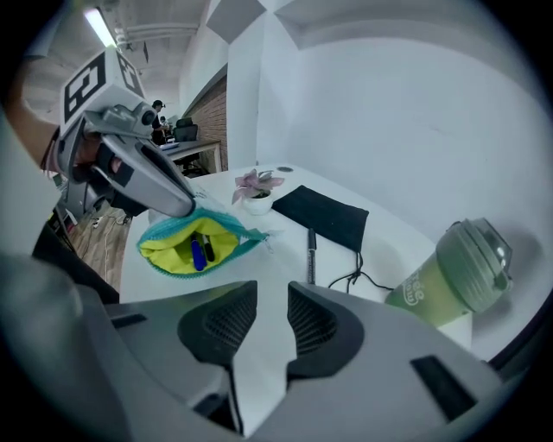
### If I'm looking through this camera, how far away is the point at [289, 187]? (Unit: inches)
14.6 in

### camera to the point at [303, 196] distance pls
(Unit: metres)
0.320 m

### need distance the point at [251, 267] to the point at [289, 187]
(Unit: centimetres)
26.4 cm

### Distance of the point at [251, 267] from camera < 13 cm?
no

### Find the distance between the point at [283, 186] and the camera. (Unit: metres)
0.377 m

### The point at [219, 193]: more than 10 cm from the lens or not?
yes

